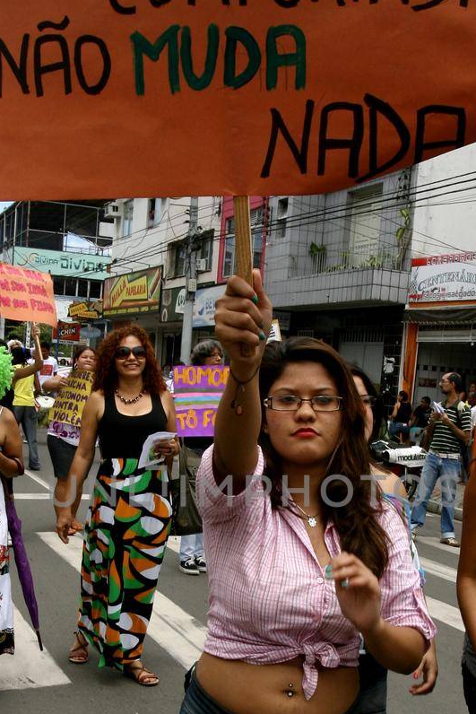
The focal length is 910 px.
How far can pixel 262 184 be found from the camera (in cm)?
214

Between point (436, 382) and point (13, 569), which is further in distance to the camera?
point (436, 382)

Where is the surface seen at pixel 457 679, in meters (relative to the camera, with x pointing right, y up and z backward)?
(1.37, -1.99, -5.44)

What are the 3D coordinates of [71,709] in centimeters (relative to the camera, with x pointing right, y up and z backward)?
(-88, -184, -460)

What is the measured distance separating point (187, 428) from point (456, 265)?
56.0 feet

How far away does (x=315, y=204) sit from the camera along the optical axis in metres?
30.2

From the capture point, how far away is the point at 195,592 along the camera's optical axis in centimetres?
726

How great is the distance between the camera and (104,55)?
2.29 meters

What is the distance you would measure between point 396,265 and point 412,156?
938 inches

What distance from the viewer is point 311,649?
199cm

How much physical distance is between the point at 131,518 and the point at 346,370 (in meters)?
3.18

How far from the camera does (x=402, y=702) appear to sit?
4.91m

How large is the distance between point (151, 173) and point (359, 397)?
72 centimetres

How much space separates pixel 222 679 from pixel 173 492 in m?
3.14

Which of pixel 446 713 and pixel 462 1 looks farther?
pixel 446 713

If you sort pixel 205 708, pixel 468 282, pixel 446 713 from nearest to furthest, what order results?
pixel 205 708 < pixel 446 713 < pixel 468 282

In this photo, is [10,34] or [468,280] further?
[468,280]

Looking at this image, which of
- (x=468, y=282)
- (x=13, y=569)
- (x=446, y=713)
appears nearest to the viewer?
(x=446, y=713)

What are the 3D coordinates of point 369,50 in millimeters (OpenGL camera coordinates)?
(300, 684, -2187)

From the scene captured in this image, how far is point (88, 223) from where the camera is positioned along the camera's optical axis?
59.1 meters

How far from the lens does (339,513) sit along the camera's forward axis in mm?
2120

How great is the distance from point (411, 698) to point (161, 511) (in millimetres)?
1773

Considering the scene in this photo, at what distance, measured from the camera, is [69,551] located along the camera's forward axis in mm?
8698
